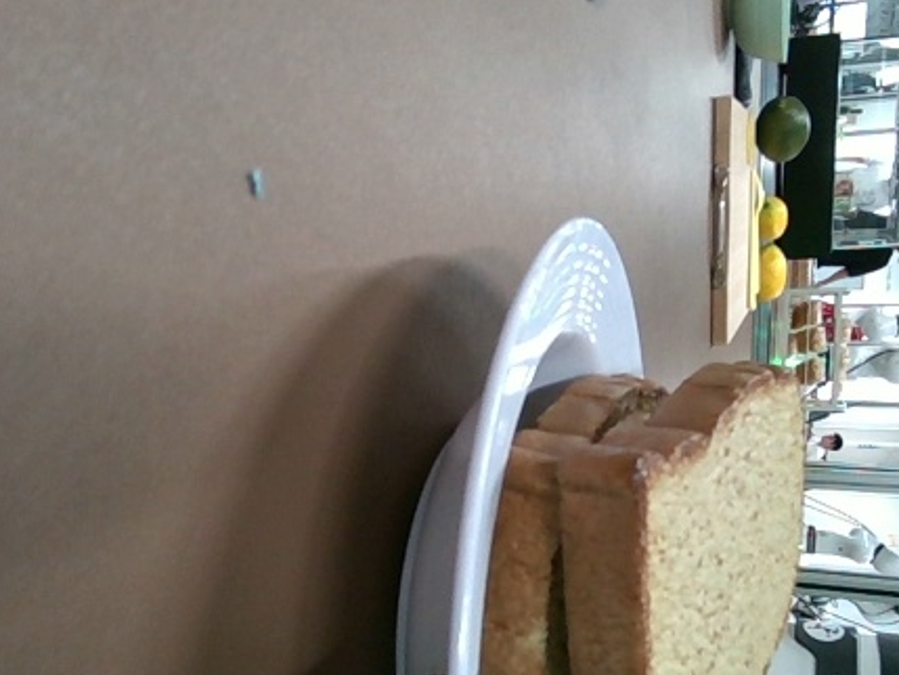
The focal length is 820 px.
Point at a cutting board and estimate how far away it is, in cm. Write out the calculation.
Pixel: (738, 187)
Opposite edges: (736, 101), (736, 332)
Apparent span = 332 - 101 = 231 px
Physical span ≈ 24.0 cm
Depth = focal length * physical span / apparent span = 820 * 24.0 / 231 = 85.2 cm
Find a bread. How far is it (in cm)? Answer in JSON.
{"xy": [682, 510], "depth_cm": 19.0}
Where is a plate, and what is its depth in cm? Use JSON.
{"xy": [571, 328], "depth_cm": 22.9}
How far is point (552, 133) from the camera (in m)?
0.301
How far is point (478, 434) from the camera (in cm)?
15.6
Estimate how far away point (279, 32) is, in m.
0.148
